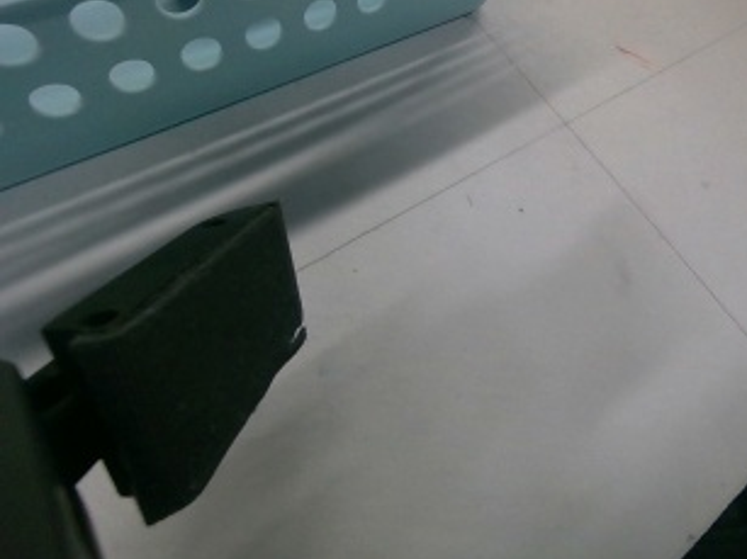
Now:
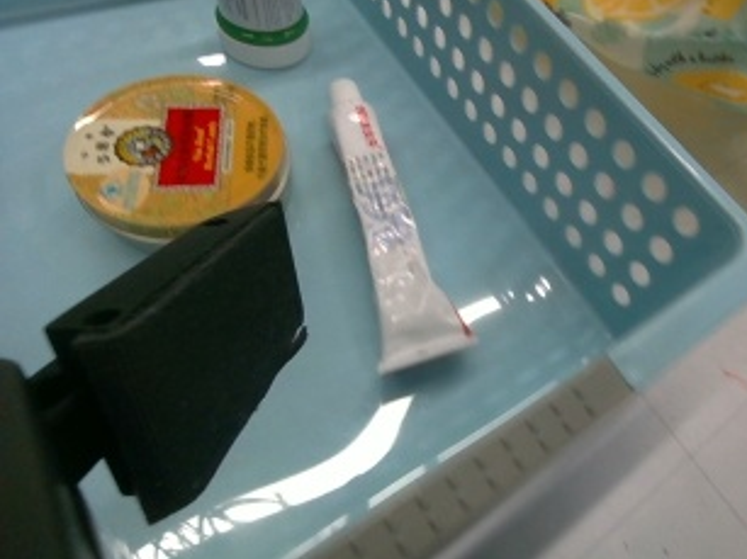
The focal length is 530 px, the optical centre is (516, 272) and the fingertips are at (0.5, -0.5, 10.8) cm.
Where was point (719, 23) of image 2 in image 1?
out of view
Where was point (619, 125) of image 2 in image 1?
out of view
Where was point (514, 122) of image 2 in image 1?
out of view
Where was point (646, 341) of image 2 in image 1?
out of view
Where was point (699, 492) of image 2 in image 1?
[572, 157]
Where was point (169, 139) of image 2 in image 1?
out of view
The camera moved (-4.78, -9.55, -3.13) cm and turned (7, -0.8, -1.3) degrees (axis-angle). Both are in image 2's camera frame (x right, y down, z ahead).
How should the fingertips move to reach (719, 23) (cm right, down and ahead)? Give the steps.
In image 1: out of view, so can't triangulate
Depth ≈ 23.2 cm
Right of the camera ≈ 9.0 cm
Down from the camera ≈ -11.0 cm
Offset = (right, down, depth) − fingertips = (9.0, -11.0, 23.2) − (0.5, -0.5, 10.8) = (8.5, -10.5, 12.4) cm
Between the fingers? no
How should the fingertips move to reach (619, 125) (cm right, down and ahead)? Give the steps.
In image 1: out of view, so can't triangulate
Depth ≈ 16.8 cm
Right of the camera = (x − centre x) × depth ÷ focal length = (619 − 516) × 16.8 ÷ 530 = 3.3 cm
Down from the camera = (y − centre y) × depth ÷ focal length = (125 − 272) × 16.8 ÷ 530 = -4.7 cm
Offset = (right, down, depth) − fingertips = (3.3, -4.7, 16.8) − (0.5, -0.5, 10.8) = (2.8, -4.2, 6.0) cm
Between the fingers? no
